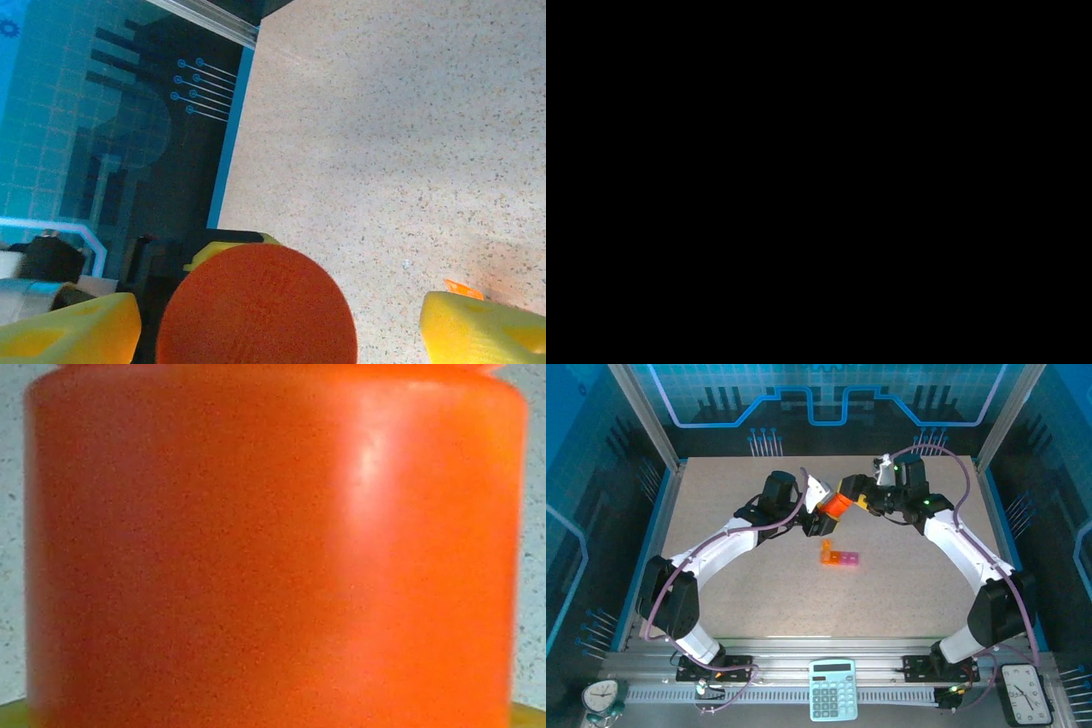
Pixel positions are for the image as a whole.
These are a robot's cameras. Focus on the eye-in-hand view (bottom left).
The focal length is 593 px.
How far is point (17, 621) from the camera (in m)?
0.313
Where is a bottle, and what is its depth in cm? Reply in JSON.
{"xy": [275, 595], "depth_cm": 4.8}
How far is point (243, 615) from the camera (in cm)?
4.8
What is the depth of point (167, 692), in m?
0.049
